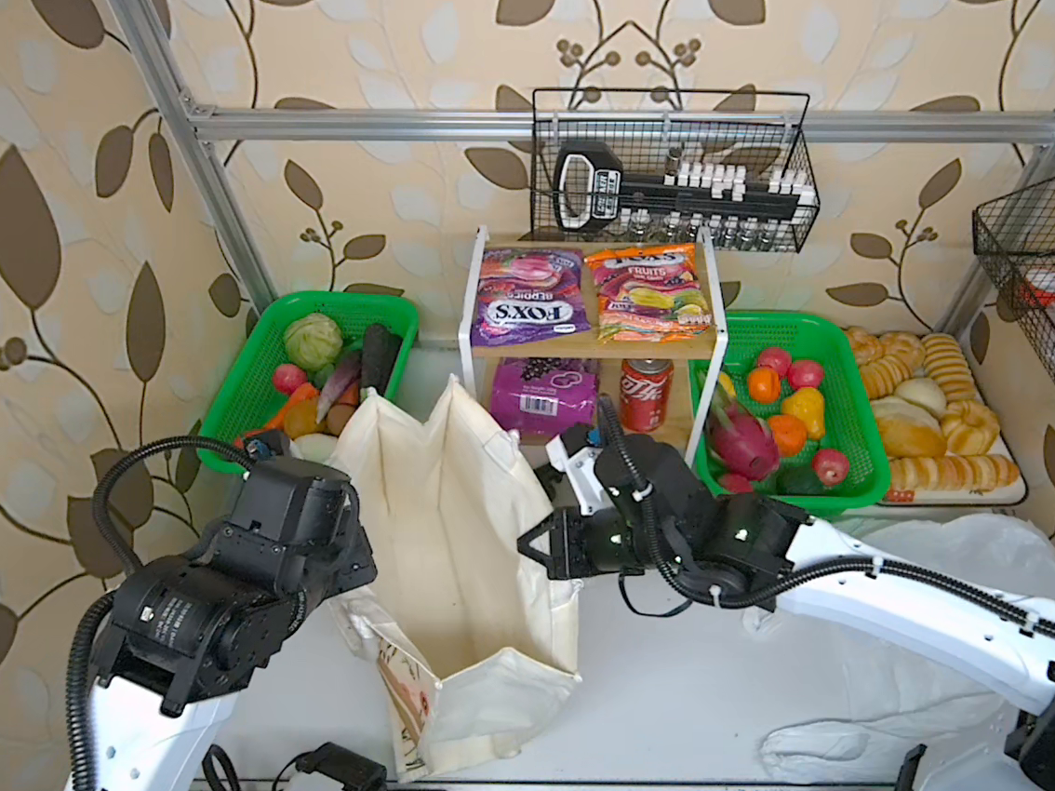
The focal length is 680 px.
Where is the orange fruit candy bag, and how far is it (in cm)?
(638, 299), 77.0 cm
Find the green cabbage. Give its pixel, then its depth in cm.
(313, 341), 112.2 cm
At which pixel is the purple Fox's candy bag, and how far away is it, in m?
(516, 301), 0.781 m
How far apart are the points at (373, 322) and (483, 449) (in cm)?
50.9
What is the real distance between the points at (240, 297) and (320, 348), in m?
0.158
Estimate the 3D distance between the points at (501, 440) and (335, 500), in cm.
25.9
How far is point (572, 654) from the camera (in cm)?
60.4
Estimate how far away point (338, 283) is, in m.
1.166
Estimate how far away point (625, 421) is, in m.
0.886
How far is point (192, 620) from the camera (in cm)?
38.1
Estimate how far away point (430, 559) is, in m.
0.901
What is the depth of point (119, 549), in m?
0.468
